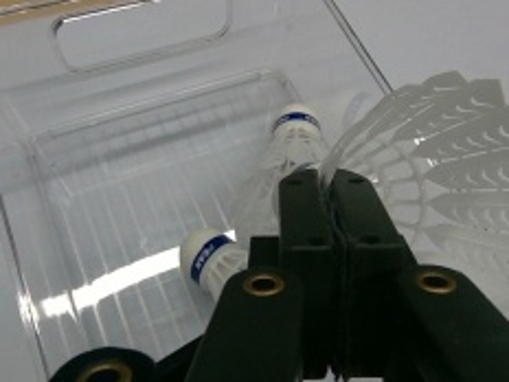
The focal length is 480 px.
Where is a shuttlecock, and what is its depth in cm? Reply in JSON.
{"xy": [213, 257], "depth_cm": 20.4}
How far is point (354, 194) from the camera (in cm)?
11.0
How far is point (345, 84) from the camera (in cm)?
29.9
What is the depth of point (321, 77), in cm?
29.9
